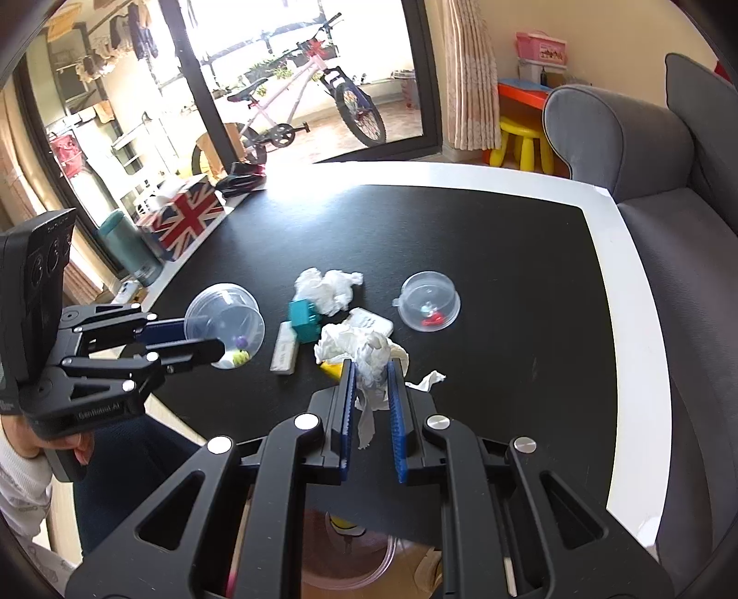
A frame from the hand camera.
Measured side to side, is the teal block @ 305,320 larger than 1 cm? Yep.
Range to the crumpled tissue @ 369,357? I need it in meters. 0.110
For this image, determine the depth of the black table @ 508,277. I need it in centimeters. 28.0
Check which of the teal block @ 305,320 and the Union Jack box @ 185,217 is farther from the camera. Union Jack box
